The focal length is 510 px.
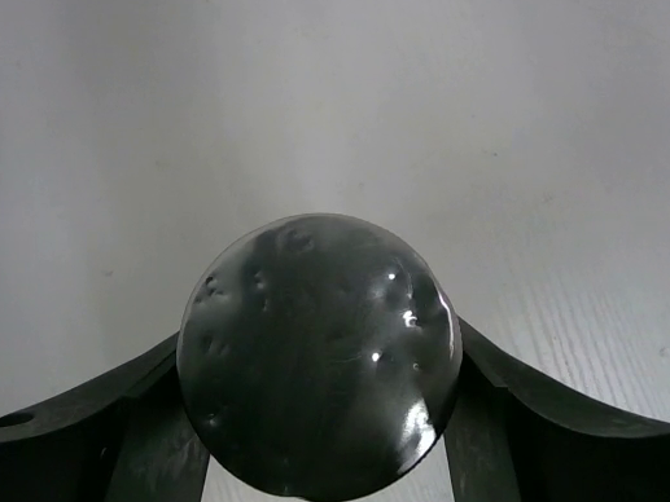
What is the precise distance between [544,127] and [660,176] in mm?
60

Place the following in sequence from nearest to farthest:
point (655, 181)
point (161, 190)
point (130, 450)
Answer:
1. point (130, 450)
2. point (655, 181)
3. point (161, 190)

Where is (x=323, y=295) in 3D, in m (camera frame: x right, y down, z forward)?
(-0.002, 0.008, 0.094)

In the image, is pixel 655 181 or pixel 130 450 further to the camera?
pixel 655 181

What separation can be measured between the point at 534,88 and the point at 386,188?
91 mm

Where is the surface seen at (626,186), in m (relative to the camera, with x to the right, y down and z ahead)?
(0.141, -0.031, 0.243)

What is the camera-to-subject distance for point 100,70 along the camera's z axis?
29.0 centimetres

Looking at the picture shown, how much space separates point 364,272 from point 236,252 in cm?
2.7

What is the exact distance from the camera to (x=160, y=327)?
263 millimetres

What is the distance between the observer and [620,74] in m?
0.252

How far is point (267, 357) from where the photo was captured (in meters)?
0.092

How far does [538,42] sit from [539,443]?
9.75 inches

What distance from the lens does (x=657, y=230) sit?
0.238m

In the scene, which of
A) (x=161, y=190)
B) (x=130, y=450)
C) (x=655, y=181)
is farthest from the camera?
(x=161, y=190)

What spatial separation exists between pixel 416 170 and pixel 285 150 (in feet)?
0.225

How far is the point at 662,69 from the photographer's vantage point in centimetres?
24.9

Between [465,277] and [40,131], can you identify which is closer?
[465,277]

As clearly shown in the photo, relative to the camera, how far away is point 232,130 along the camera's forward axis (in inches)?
10.79

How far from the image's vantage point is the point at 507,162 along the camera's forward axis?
253 mm

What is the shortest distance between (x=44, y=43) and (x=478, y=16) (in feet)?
0.802

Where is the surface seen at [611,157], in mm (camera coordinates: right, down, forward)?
(135, -46, 247)

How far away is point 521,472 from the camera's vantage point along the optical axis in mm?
73

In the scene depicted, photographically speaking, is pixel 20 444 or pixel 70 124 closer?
pixel 20 444
